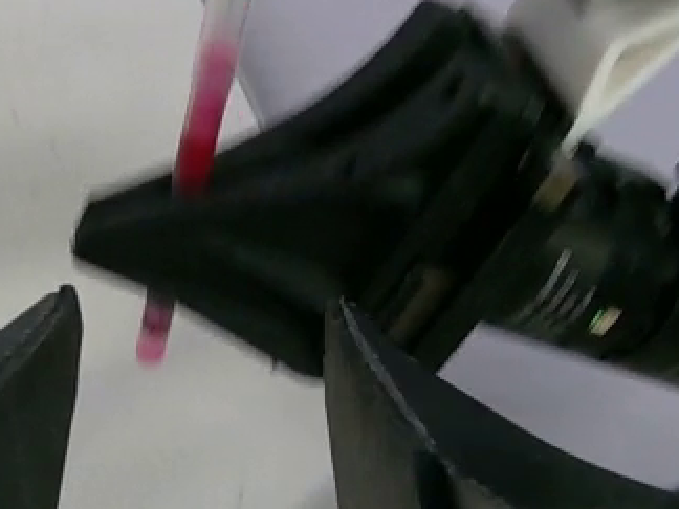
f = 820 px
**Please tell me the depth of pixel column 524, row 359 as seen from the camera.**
Around 824 millimeters.

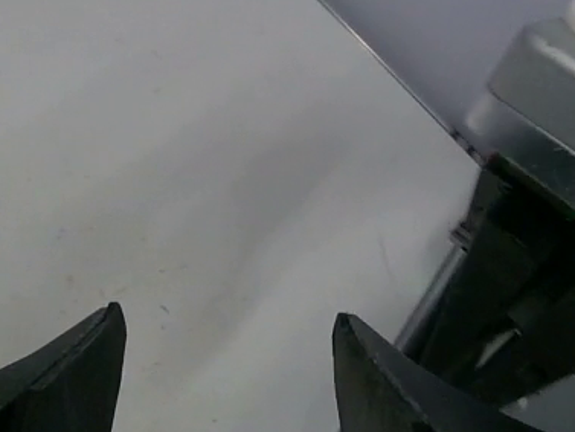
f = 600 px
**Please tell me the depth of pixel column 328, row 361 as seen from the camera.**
Around 541 millimeters.

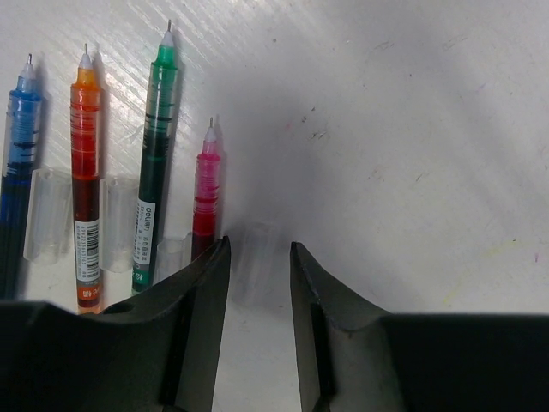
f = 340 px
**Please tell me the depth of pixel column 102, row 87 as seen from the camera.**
Around 121 millimeters.

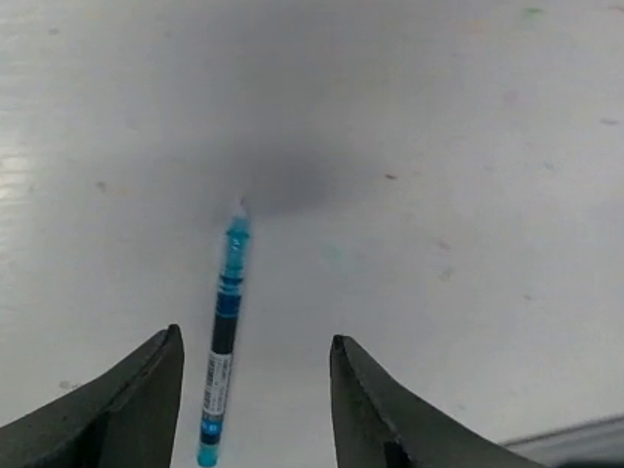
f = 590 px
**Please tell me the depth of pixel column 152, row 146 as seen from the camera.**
Around 202 millimeters.

